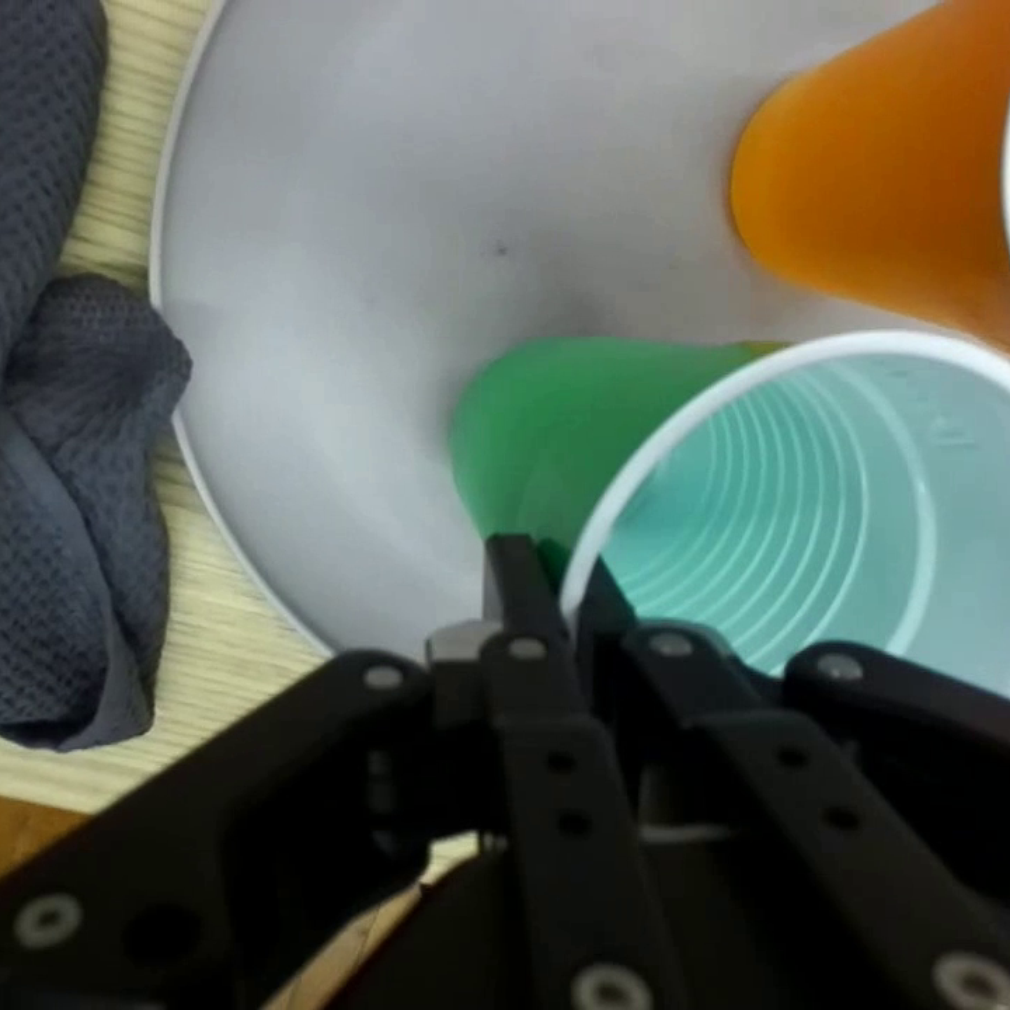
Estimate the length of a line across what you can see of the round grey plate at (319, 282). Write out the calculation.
Physical span ~ 20.5 cm
Edge pixels: (173, 326), (925, 326)
Apparent span = 925 - 173 = 752 px
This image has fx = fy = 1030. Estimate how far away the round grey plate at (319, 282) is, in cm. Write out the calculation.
Distance from the camera = focal length * physical span / apparent span = 1030 * 20.5 / 752 = 28.1 cm
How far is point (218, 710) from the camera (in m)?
0.302
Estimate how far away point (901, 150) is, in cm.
19.6
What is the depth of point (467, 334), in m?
0.275
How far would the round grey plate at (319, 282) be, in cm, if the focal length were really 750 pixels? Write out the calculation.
Distance from the camera = focal length * physical span / apparent span = 750 * 20.5 / 752 = 20.4 cm
